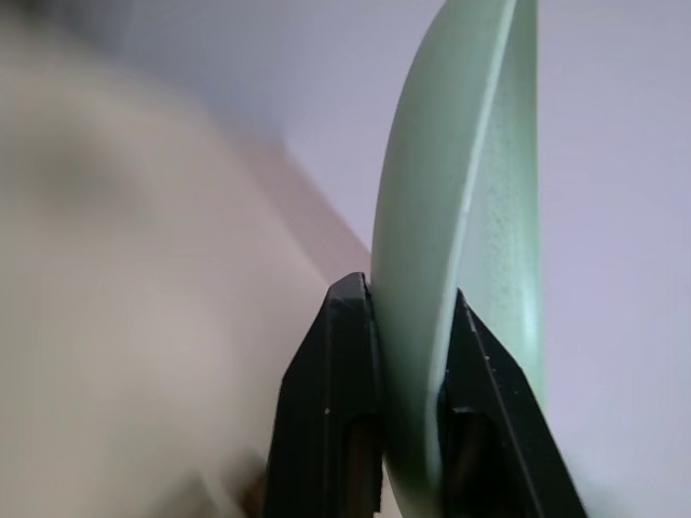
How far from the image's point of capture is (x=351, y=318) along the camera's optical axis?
2.70 inches

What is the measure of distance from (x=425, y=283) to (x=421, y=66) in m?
0.039

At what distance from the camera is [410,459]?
6.4 cm

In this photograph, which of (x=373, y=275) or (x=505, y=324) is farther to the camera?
(x=505, y=324)

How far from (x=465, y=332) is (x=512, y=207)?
137mm

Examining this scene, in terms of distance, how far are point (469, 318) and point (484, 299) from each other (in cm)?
12.0

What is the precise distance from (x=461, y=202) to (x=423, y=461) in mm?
38

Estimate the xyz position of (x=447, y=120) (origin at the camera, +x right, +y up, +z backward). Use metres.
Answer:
(0.017, 0.021, -0.065)

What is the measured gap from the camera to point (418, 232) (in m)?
0.064

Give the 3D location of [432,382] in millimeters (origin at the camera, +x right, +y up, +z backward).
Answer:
(13, -18, -62)

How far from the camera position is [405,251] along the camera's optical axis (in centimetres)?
6.5

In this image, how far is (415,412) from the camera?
6.3cm

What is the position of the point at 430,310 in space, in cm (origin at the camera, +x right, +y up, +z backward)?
(1.3, -0.7, -6.2)

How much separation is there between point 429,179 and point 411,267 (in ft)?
0.044

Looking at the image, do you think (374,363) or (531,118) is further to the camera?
(531,118)

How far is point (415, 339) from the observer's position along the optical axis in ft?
0.206

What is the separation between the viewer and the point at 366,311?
0.070m

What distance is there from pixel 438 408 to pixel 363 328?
16 mm

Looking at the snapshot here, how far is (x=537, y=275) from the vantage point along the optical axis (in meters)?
0.200

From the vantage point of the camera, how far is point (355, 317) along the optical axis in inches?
2.71

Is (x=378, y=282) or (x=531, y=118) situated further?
(x=531, y=118)
